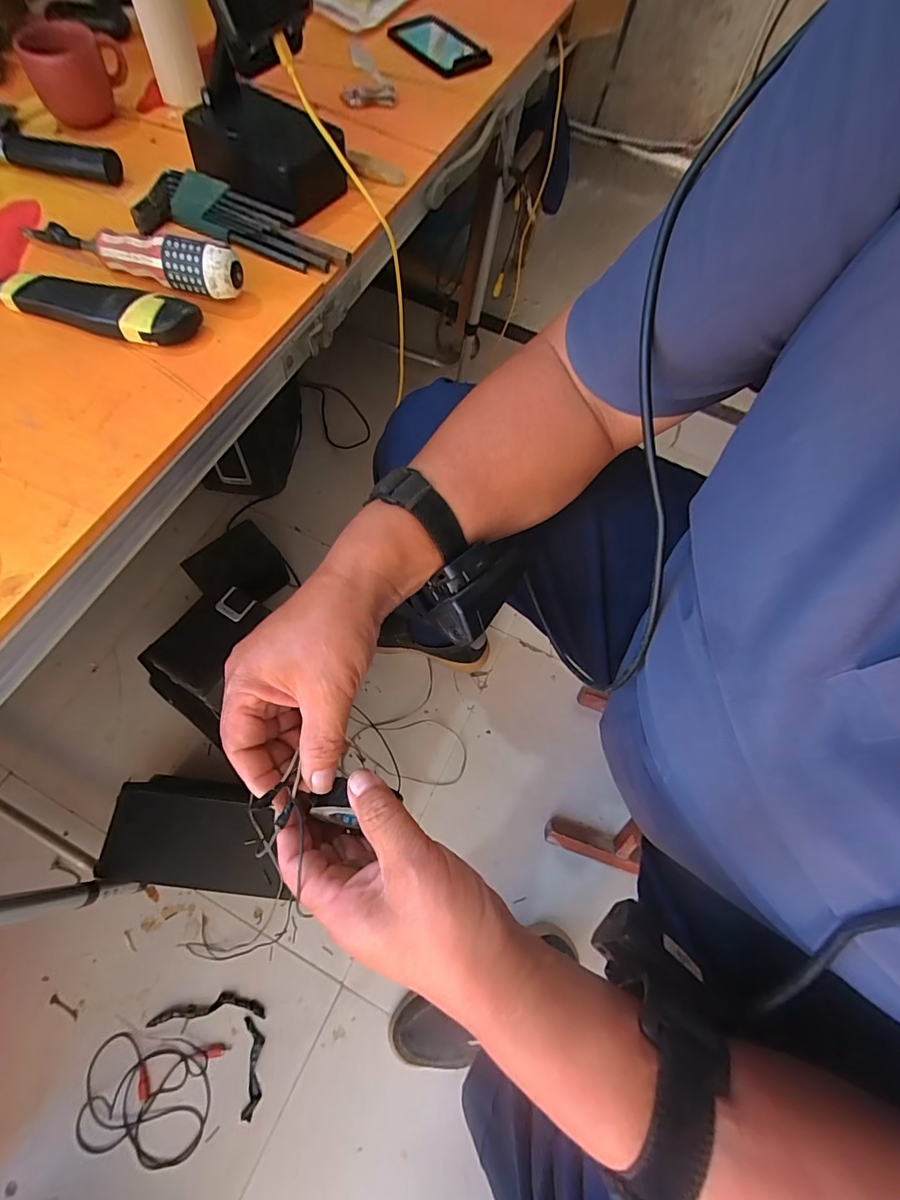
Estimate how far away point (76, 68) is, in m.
0.391
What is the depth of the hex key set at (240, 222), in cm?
37.8
